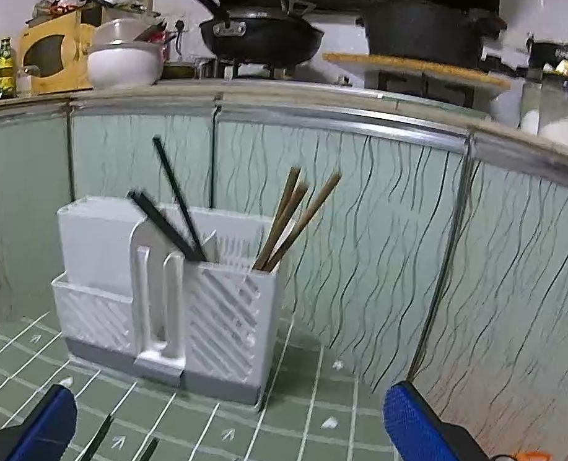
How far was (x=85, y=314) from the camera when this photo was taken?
0.36 metres

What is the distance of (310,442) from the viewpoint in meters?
0.34

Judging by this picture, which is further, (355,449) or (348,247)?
(348,247)

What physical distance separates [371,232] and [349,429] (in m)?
0.35

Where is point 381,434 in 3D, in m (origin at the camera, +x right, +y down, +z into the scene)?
(0.109, 0.208, 0.349)

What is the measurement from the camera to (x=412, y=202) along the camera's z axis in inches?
23.20

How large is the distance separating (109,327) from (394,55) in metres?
0.76

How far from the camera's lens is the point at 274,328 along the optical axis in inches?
13.74

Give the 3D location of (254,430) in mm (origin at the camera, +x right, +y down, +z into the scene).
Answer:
(-25, 198, 340)

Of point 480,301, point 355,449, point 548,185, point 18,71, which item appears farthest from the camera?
point 18,71

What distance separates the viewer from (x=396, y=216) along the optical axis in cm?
60.5

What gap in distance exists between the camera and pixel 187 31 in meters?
1.28

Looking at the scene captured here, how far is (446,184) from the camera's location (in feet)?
1.83

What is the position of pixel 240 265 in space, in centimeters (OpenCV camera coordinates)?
(-4.5, 3.6, 39.5)

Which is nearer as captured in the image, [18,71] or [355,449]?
[355,449]

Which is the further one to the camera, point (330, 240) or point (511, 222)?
point (330, 240)

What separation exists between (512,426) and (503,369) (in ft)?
0.46

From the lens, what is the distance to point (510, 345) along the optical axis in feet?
1.81

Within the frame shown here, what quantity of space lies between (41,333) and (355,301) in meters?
0.52

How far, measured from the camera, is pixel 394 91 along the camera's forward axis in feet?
2.80

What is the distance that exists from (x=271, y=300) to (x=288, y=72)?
79.9 centimetres

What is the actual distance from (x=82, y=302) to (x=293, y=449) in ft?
0.87

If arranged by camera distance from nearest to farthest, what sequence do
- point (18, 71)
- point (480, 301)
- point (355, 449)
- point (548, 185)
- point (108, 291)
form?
1. point (355, 449)
2. point (108, 291)
3. point (548, 185)
4. point (480, 301)
5. point (18, 71)
